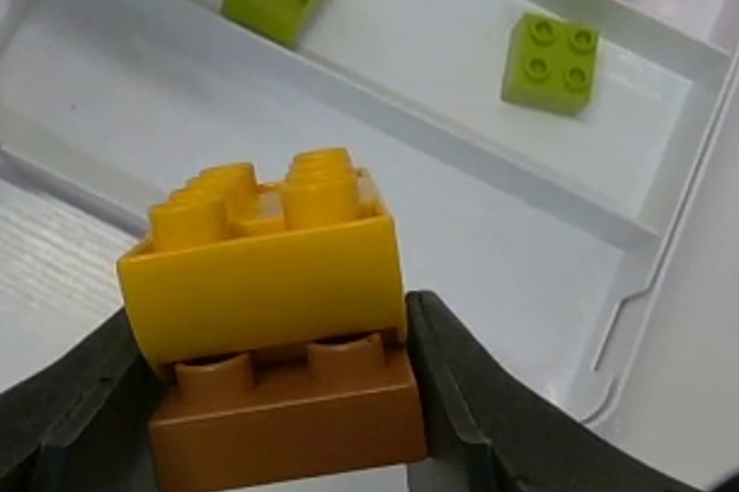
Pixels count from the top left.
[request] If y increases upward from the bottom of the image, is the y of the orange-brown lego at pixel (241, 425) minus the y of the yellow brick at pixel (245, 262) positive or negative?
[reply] negative
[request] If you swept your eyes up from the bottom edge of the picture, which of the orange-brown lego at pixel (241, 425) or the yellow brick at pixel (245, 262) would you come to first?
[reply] the orange-brown lego
